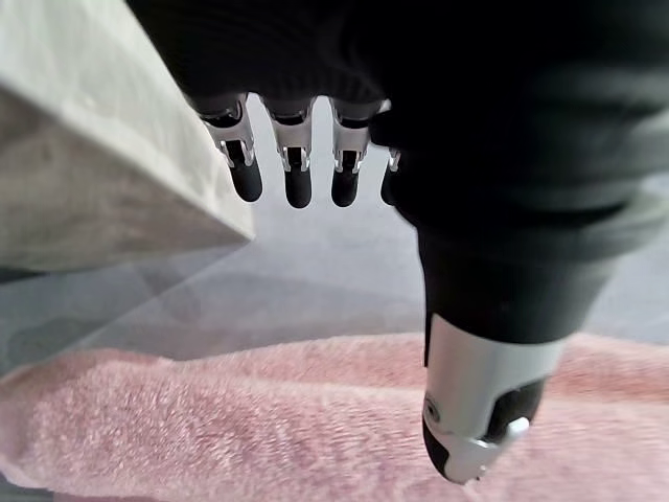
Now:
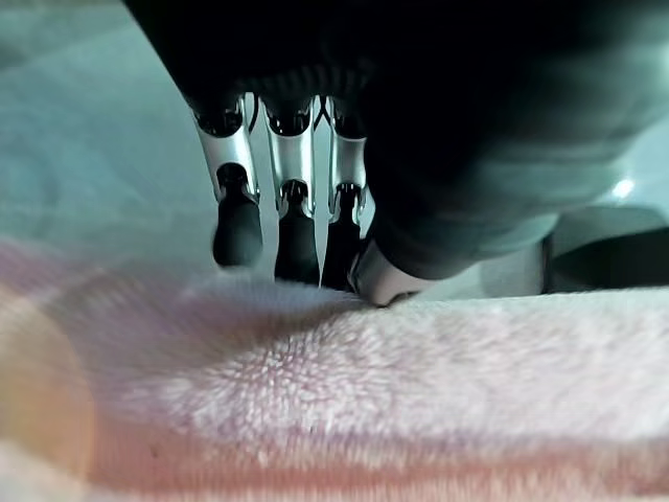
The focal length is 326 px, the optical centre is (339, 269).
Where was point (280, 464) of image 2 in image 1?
out of view
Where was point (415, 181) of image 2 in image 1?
on the gripper
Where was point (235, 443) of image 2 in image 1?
out of view
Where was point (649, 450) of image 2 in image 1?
out of view
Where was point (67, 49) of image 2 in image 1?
[167, 296]
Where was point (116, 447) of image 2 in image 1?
out of view
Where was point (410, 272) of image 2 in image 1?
on the gripper
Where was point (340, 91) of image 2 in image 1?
on the gripper
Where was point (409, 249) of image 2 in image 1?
on the gripper
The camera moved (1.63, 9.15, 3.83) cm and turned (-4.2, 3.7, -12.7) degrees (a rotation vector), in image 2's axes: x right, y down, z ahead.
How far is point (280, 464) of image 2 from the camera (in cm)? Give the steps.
Same point in image 1: out of view, so can't triangulate
Depth by eye ≈ 10.0 cm
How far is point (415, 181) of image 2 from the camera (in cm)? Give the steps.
Same point in image 1: it moves with the camera, so can't triangulate
Depth by eye ≈ 6.0 cm
